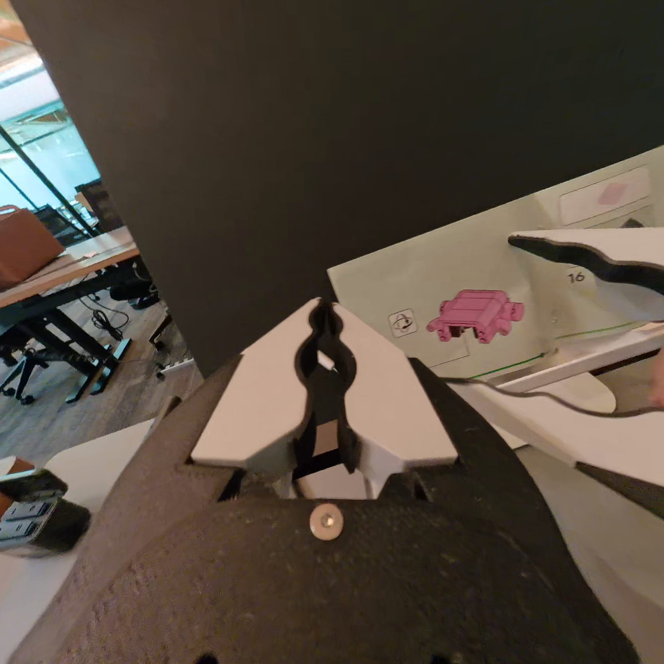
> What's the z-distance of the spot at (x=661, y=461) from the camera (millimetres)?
93 mm
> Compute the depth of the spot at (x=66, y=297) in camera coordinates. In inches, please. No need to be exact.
57 in
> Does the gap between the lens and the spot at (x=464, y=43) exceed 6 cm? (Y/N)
Y
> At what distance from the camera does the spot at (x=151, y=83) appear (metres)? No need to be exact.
0.13 m
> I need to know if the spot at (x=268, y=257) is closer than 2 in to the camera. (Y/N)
N
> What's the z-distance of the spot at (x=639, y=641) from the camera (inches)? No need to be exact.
7 in
